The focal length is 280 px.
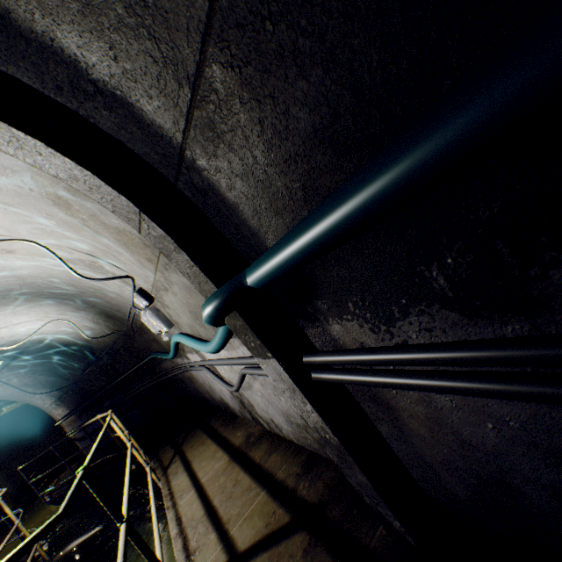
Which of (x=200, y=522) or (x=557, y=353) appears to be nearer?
(x=557, y=353)

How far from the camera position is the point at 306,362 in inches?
55.3

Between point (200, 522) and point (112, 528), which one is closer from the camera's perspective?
point (200, 522)

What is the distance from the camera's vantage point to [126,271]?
10.4ft

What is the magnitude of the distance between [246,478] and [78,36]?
11.6 feet

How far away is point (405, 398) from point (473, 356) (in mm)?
596

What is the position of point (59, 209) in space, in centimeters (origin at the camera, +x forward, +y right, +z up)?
(223, -176, 57)

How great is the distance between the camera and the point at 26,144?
122 cm

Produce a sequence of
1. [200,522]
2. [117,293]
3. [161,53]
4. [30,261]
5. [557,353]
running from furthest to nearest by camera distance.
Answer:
[117,293] → [30,261] → [200,522] → [161,53] → [557,353]

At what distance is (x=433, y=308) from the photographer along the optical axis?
33.5 inches

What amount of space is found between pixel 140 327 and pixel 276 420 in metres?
4.16

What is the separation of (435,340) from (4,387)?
11.5 metres

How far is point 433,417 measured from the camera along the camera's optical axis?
115 cm

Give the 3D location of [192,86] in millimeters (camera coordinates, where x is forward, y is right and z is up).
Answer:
(903, -284, 625)

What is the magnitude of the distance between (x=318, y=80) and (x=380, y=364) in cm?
89

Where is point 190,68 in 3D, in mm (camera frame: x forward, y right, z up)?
(862, -279, 651)

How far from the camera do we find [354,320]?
1.15 m

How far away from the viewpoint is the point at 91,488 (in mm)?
2068

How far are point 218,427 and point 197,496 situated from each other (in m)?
1.48

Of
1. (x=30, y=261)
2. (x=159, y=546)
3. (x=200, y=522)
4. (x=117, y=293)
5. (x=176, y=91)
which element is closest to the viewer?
(x=176, y=91)

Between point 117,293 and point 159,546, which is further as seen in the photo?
point 117,293

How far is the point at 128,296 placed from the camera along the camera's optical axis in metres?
4.31

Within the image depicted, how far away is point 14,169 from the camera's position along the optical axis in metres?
1.83
